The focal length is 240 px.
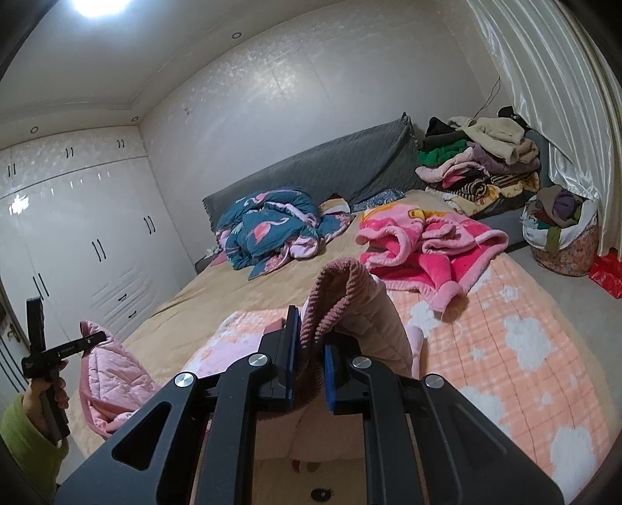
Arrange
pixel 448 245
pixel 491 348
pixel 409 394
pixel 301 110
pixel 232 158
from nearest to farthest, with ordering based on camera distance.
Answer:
1. pixel 409 394
2. pixel 491 348
3. pixel 448 245
4. pixel 301 110
5. pixel 232 158

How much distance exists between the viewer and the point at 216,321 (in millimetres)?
943

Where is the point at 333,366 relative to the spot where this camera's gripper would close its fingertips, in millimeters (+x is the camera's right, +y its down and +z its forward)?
(7, 2, -53)

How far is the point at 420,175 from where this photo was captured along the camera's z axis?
167.6 centimetres

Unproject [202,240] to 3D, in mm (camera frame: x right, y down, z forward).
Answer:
(-1333, -181, 2771)

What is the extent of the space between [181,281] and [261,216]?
192.5 centimetres

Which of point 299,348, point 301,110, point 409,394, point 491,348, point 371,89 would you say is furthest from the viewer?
point 301,110

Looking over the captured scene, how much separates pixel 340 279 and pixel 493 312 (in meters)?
0.509

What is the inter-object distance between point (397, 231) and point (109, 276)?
2543 millimetres

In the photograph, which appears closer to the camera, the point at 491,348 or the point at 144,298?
the point at 491,348

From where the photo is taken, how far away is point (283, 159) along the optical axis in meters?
2.209

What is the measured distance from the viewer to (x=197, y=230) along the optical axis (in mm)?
2736

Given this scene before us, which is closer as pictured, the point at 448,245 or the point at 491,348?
the point at 491,348

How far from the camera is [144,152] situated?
8.042 feet

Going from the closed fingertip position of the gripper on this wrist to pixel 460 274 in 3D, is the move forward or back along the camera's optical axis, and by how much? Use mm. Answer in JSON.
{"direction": "forward", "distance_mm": 444}

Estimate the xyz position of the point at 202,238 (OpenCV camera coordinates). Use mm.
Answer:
(-1335, -205, 2761)

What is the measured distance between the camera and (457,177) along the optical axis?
49.20 inches

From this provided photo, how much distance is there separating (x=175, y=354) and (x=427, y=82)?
2698 millimetres

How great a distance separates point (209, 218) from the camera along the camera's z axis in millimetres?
2413

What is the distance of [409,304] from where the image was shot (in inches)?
23.05

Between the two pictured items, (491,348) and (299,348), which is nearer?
(299,348)

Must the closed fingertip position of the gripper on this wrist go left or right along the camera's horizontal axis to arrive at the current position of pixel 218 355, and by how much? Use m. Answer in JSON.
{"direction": "left", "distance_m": 0.242}

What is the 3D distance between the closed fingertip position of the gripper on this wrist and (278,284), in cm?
96.3

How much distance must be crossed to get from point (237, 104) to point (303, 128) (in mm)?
796

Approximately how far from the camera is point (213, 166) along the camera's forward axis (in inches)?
93.69

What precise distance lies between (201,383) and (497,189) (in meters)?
1.680

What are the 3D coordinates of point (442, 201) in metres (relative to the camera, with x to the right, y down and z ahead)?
(0.853, -0.348, 1.337)
